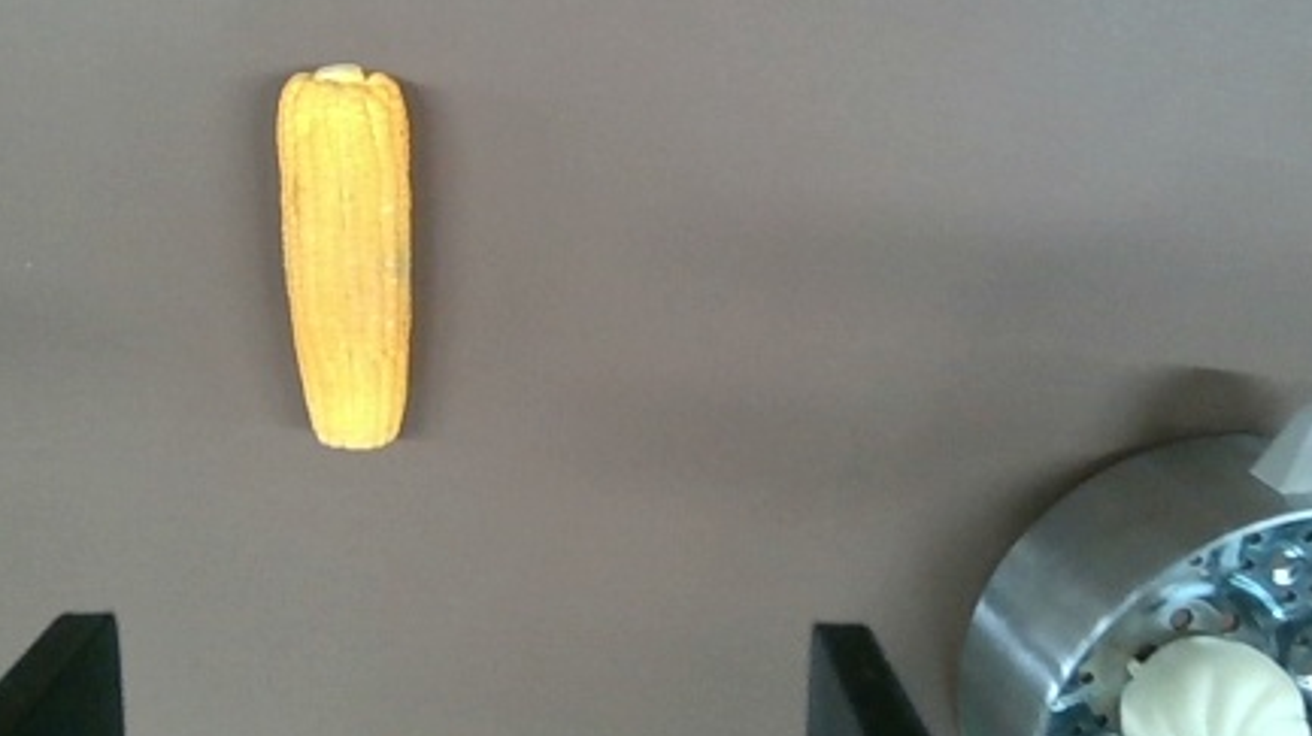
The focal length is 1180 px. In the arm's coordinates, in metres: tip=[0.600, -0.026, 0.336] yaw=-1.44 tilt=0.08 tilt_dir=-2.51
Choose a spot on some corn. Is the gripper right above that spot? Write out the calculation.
Corn: pixel (340, 113)
Going straight down, the gripper lands at: (487, 215)
Offset right in the picture ≈ -0.054 m
Offset up in the picture ≈ 0.048 m
Picture right, in the arm's axes = (cos(yaw), sin(yaw)) = (cos(-1.44), sin(-1.44)) = (0.130, -0.991)
Picture up, in the arm's axes = (-sin(yaw), cos(yaw)) = (0.991, 0.130)
Move = offset right * picture right + offset up * picture up = -0.054 * (0.130, -0.991) + 0.048 * (0.991, 0.130) = (0.041, 0.060) m
Goal = tip + move = (0.600, -0.026) + (0.041, 0.060) = (0.641, 0.034) m
Distance to move = sqrt(0.041^2 + 0.060^2) = 0.073 m
Lined up (within 0.02 m)? 0.073 >= 0.02, so no
